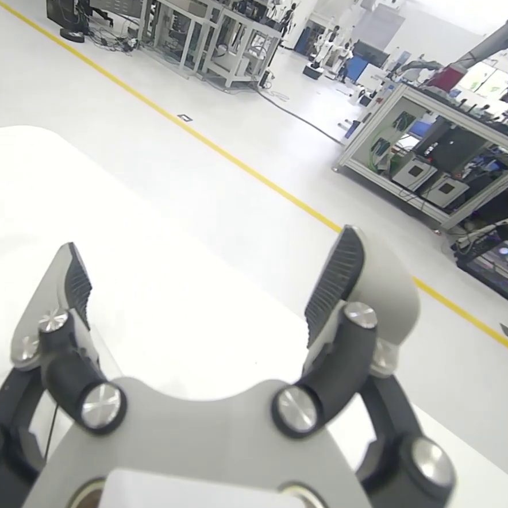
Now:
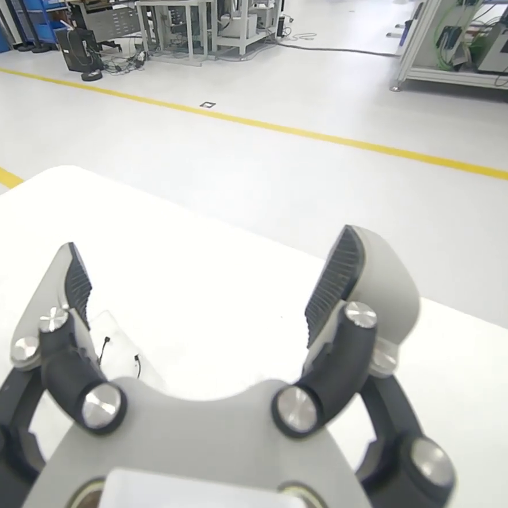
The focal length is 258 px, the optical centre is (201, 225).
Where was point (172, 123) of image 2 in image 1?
[146, 121]
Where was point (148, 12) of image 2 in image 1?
[153, 5]
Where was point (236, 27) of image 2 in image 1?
[229, 61]
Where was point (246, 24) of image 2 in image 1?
[239, 63]
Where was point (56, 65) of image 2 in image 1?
[32, 5]
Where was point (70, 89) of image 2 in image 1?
[45, 39]
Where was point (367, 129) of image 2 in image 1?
[310, 194]
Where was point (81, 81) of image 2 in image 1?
[58, 36]
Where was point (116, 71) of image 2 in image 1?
[101, 44]
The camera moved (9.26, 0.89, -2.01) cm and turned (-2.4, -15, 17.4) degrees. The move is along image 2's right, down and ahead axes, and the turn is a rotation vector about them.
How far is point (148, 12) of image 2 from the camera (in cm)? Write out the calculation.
Same point in image 1: (153, 5)
Lens distortion: small
Without the rotation = (153, 5) rotated by (2.4, 15, -17.4) degrees = (155, 11)
Shift in x = 155 - 148 = 7 px, too small to triangulate
Estimated depth ≈ 356.8 cm
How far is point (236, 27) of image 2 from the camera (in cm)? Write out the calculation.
Same point in image 1: (229, 61)
Lens distortion: small
Without the rotation = (229, 61) rotated by (2.4, 15, -17.4) degrees = (244, 27)
Shift in x = 244 - 236 = 8 px, too small to triangulate
Estimated depth ≈ 323.9 cm
